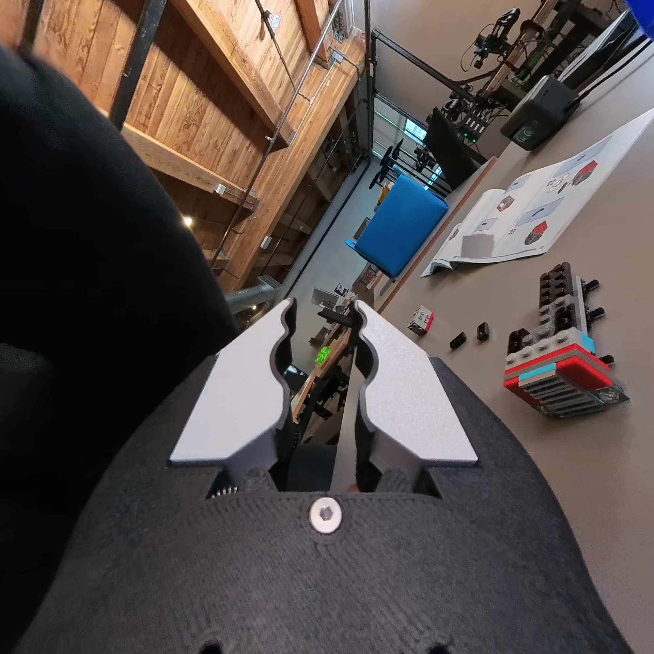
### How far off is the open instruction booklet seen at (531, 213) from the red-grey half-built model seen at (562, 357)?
242 mm

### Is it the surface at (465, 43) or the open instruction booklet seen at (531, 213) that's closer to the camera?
the open instruction booklet seen at (531, 213)

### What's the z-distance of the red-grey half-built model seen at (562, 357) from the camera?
110 mm

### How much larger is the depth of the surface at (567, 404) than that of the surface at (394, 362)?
22 mm

